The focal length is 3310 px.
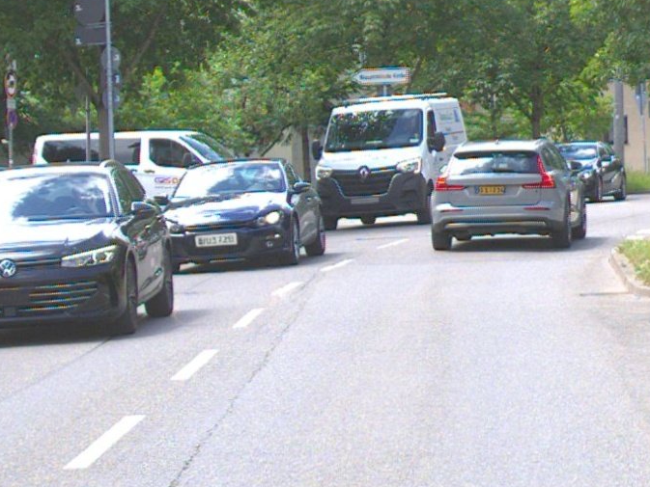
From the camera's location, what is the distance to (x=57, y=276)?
90.7 feet

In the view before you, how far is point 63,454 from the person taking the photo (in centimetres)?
1595

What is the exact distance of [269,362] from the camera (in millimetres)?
22585

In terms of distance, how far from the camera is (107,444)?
16398mm

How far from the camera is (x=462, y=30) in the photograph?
77.9 metres

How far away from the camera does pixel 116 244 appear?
2787 cm

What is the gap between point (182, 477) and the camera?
14.8 meters

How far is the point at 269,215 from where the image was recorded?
42.0m

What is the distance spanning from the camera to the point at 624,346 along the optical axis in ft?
76.7
